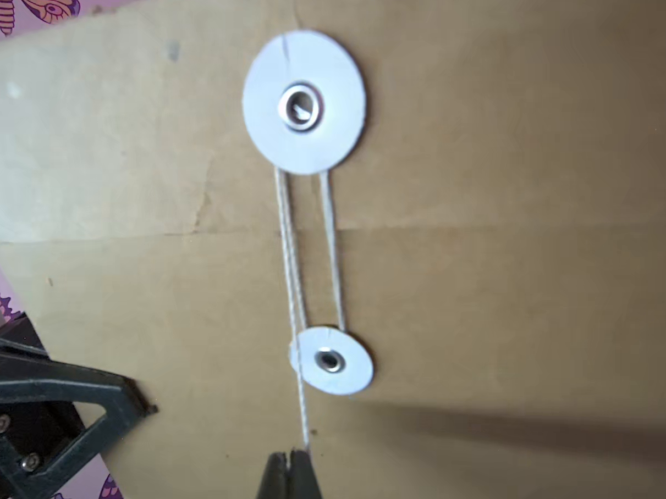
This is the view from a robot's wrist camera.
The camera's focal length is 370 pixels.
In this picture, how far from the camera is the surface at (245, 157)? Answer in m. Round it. 0.08
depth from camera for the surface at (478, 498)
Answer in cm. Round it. 11
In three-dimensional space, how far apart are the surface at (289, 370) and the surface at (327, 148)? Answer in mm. 61
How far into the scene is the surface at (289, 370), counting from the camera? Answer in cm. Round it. 11
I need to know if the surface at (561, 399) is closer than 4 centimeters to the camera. no
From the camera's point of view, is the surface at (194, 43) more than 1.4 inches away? yes
